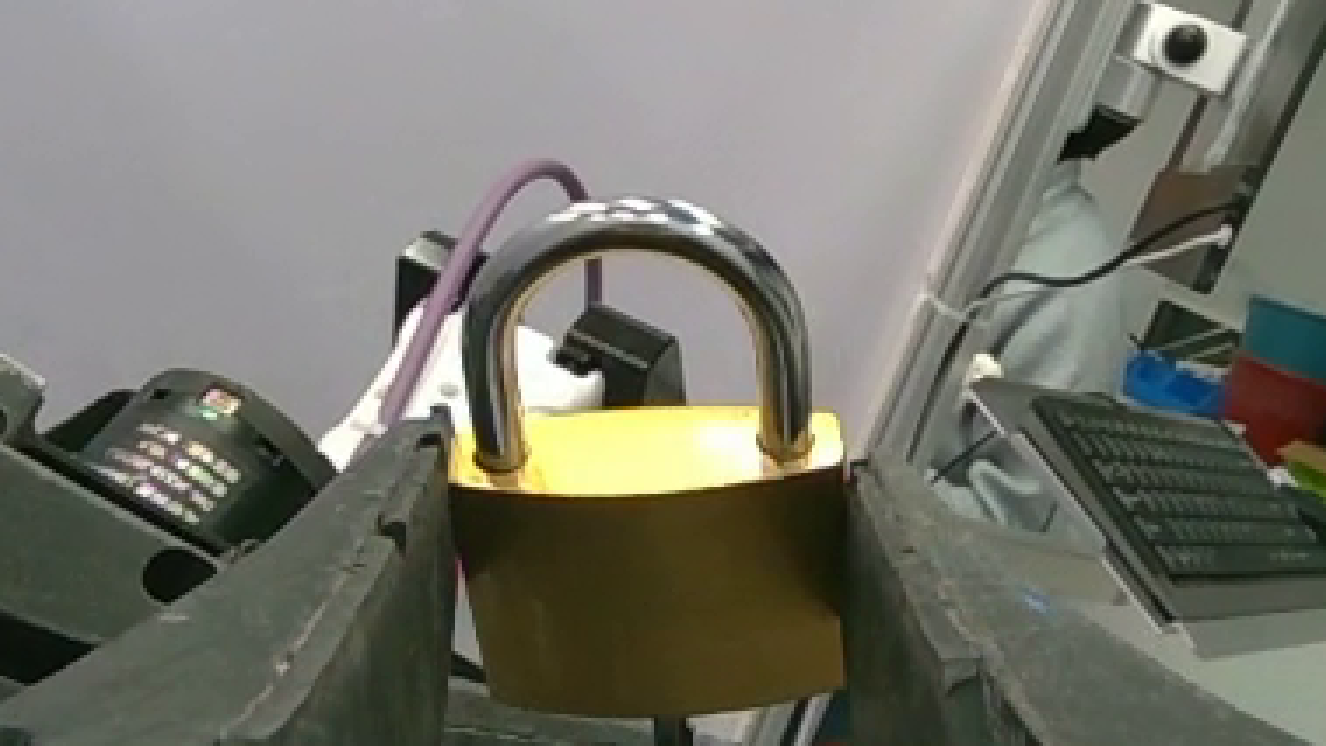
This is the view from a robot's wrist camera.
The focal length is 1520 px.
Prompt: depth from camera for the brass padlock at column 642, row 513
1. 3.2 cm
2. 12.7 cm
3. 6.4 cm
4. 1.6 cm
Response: 2

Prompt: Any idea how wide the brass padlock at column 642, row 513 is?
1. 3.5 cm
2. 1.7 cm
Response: 1

